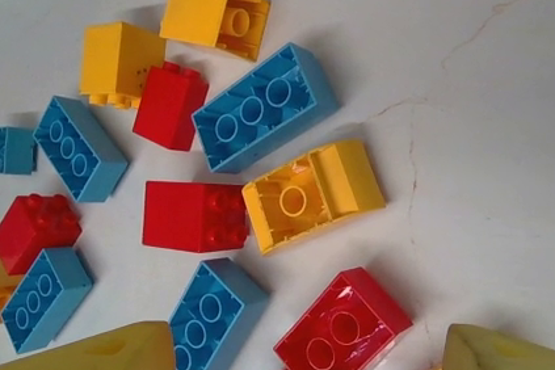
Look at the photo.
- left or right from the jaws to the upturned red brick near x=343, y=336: right
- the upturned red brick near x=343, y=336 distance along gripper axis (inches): 3.2
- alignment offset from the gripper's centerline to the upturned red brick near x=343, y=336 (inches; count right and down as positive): [0.5, 3.1]
